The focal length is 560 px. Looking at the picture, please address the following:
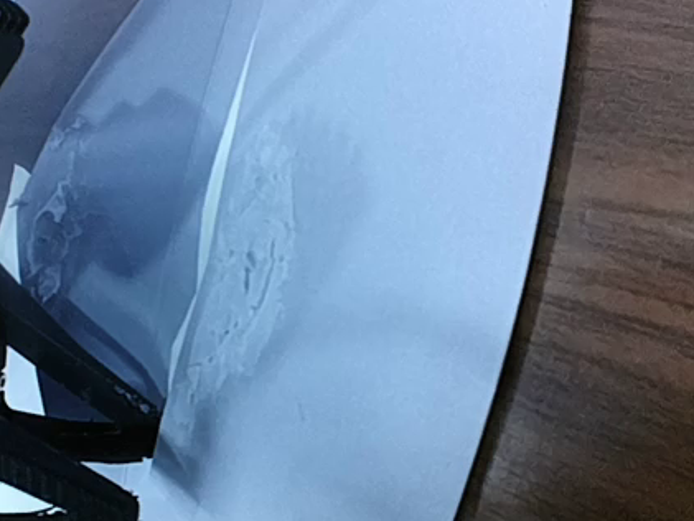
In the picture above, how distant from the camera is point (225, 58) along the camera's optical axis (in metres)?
0.160

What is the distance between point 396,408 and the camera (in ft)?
0.334

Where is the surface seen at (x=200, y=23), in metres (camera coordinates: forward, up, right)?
(0.174, 0.081, -0.048)

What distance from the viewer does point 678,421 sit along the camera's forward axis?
0.073m

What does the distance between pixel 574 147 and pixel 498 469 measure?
57 mm

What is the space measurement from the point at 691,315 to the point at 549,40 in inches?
2.19

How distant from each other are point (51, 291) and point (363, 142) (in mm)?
155

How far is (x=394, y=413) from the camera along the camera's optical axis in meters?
0.102

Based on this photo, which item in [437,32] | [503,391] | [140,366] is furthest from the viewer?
[140,366]

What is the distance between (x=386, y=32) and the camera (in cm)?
12.1

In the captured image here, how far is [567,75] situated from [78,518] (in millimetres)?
136

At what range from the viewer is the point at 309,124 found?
13.1 centimetres

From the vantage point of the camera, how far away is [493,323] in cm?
9.3

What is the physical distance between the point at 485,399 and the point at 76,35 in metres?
0.287

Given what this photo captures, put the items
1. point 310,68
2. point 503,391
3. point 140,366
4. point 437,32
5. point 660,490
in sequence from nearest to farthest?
1. point 660,490
2. point 503,391
3. point 437,32
4. point 310,68
5. point 140,366

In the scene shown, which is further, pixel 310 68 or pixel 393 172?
pixel 310 68

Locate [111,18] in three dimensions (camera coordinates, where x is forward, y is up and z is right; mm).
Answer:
(238, 119, -111)

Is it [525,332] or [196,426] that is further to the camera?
[196,426]

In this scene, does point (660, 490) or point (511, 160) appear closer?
point (660, 490)

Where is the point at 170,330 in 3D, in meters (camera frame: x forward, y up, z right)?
(0.151, -0.019, -0.049)

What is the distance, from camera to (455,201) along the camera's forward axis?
10.3cm

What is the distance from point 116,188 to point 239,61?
0.071m

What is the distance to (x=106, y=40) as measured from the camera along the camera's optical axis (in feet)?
0.767
